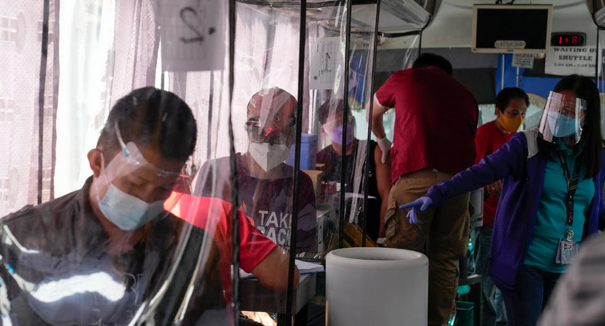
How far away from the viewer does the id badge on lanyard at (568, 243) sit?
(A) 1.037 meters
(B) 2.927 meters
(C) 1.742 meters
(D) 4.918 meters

B

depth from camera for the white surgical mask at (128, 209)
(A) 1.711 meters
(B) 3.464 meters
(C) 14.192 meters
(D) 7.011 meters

A

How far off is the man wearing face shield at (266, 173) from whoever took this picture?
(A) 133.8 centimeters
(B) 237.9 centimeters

B

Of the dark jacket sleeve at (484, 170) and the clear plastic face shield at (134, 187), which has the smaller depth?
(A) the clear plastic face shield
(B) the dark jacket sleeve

A

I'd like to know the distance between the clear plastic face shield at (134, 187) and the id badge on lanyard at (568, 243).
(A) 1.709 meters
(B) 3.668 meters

A

